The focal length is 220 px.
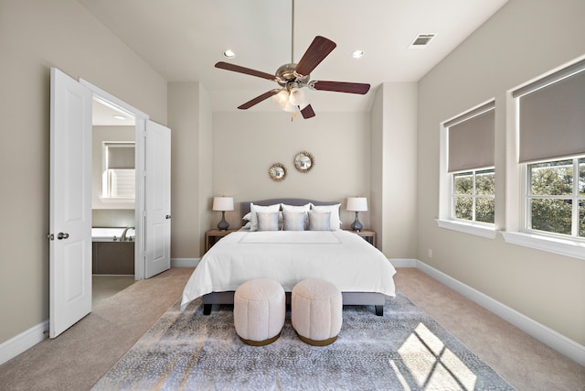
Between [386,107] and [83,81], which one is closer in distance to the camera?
[83,81]

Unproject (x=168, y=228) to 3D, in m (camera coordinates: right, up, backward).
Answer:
(-2.05, -0.55, -3.72)

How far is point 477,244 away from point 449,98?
196 cm

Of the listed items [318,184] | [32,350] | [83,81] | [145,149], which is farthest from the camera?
[318,184]

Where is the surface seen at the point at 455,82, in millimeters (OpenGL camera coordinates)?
(2148, 1480, -2957)

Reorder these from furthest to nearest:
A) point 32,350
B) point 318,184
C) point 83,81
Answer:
point 318,184
point 83,81
point 32,350

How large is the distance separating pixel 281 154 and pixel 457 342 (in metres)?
3.65

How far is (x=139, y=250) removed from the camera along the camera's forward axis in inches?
129

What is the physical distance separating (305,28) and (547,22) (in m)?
2.16

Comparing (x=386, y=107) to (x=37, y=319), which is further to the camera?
(x=386, y=107)

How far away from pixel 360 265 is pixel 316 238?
2.40 ft

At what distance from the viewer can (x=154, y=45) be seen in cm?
291

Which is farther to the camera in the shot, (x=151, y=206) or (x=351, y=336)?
(x=151, y=206)

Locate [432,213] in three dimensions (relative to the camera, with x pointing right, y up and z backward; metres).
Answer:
(2.17, -0.28, -3.48)

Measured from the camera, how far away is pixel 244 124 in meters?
4.42

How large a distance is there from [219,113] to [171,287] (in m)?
3.19

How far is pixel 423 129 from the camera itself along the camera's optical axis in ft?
12.0

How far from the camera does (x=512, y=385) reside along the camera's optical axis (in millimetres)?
1489

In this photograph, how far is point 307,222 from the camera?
3.83 m

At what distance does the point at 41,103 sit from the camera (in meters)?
1.97

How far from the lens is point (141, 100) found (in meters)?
3.25

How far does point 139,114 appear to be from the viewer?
3.20m

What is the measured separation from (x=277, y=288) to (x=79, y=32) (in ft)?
10.7
